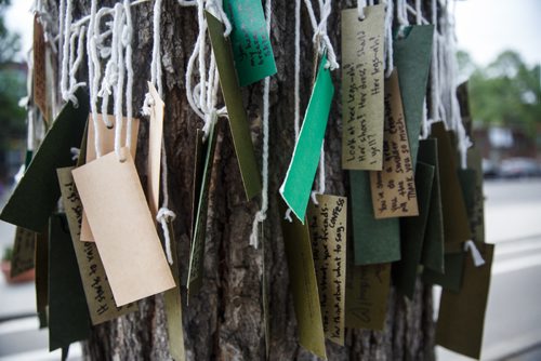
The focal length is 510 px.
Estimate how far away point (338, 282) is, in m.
0.356
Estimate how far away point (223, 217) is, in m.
0.388
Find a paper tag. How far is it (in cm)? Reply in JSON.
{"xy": [234, 107], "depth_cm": 32.8}
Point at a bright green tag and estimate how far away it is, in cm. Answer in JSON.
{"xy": [308, 144], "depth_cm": 33.0}
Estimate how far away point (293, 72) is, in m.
0.391
